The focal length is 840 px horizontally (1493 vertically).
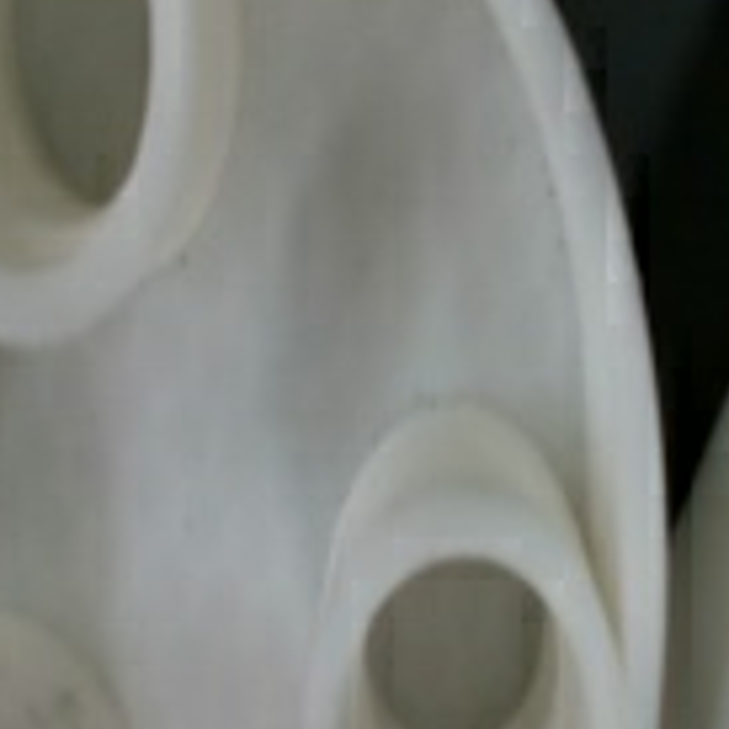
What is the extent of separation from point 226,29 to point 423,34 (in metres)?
0.02

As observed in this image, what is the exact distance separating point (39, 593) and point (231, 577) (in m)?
0.02

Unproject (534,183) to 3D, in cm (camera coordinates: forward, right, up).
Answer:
(9.8, 2.0, 1.2)

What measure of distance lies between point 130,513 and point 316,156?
0.03 m

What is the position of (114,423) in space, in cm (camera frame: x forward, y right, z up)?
(10.5, -3.1, -0.4)

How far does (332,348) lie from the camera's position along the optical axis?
103 millimetres

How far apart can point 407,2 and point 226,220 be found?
26 millimetres

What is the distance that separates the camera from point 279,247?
0.335 feet

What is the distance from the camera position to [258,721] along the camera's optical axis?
10.8cm

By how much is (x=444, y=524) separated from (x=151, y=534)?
4.0cm

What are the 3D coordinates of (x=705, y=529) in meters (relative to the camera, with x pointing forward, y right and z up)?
(0.100, 0.041, -0.011)

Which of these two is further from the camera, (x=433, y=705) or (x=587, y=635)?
(x=433, y=705)

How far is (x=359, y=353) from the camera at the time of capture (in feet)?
0.34

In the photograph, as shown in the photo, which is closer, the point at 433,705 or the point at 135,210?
the point at 135,210

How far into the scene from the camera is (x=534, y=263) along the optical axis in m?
0.10

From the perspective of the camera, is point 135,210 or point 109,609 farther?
point 109,609

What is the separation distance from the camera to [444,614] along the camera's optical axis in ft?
0.34

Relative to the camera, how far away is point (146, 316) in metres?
0.10

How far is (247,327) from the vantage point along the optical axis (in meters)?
0.10

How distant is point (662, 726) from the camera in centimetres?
9.5

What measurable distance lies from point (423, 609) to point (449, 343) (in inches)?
0.75
